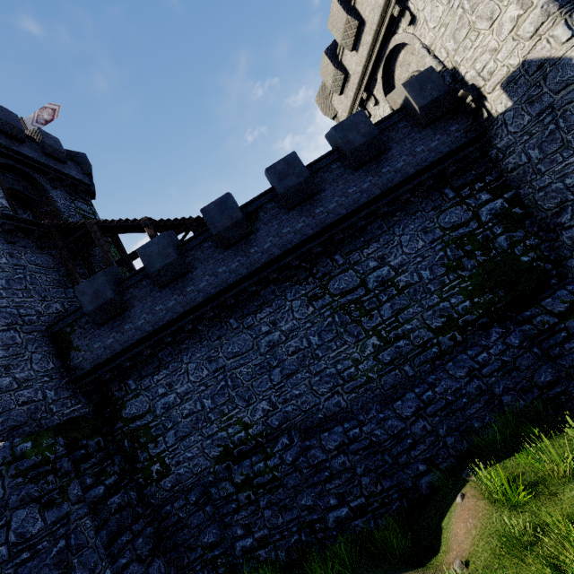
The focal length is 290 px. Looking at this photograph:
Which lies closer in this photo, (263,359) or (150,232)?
(263,359)

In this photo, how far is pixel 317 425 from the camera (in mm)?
11031

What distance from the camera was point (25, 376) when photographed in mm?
10414

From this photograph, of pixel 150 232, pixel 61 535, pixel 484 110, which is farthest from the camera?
pixel 150 232

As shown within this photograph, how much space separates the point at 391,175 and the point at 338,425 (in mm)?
9725

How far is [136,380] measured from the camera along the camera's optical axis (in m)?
12.0

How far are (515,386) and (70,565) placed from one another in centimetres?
1426

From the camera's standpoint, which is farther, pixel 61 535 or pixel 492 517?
pixel 61 535

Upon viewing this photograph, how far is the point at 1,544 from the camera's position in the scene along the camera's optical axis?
7297 mm

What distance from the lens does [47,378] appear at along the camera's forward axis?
1105cm

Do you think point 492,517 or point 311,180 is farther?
point 311,180

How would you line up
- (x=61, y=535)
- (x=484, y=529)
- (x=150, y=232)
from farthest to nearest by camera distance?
(x=150, y=232), (x=61, y=535), (x=484, y=529)

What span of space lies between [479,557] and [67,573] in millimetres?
9980

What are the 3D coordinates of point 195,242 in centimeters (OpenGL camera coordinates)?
(-368, 180, -1162)

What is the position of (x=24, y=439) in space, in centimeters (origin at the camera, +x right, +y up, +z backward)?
(-820, -478, -897)

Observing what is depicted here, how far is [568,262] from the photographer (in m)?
10.2

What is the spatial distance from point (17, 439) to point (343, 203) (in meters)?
13.5

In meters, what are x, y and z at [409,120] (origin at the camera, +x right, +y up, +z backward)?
(4.77, 6.49, -11.19)

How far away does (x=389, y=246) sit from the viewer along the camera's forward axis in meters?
11.3

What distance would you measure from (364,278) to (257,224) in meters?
4.75

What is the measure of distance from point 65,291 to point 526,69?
792 inches

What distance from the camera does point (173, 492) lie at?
11391 millimetres

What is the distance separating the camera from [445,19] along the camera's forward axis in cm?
1018
